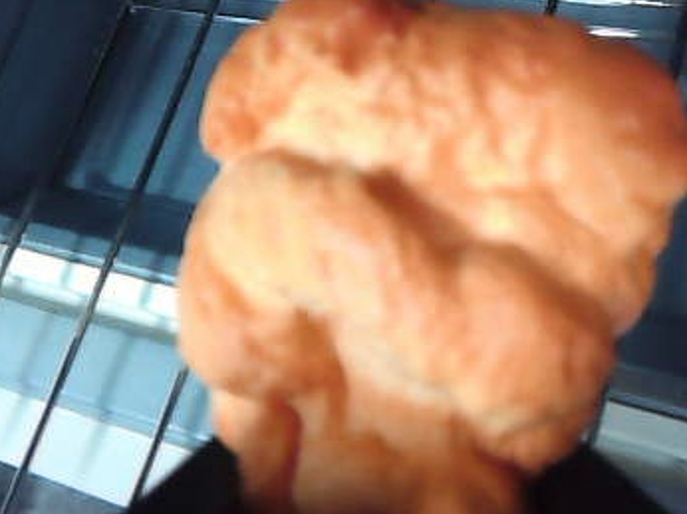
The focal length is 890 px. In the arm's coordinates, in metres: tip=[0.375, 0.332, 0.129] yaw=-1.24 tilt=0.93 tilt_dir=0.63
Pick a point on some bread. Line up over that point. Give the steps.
Bread: at (431, 227)
Going straight down, the gripper lands at: (394, 414)
Offset right in the image ≈ 0.020 m
Offset up in the image ≈ 0.005 m
Image right, in the arm's axes = (cos(yaw), sin(yaw)) = (cos(-1.24), sin(-1.24)) = (0.325, -0.946)
Image up, in the arm's axes = (-sin(yaw), cos(yaw)) = (0.946, 0.325)
Move = offset right × image right + offset up × image up = 0.020 × (0.325, -0.946) + 0.005 × (0.946, 0.325) = (0.011, -0.017) m
Target = tip + move = (0.375, 0.332) + (0.011, -0.017) = (0.386, 0.315) m
Length of the move = √(0.011² + (-0.017)²) = 0.02025 m
Lined up already (within 0.02 m)? 0.02025 ≥ 0.02, so no
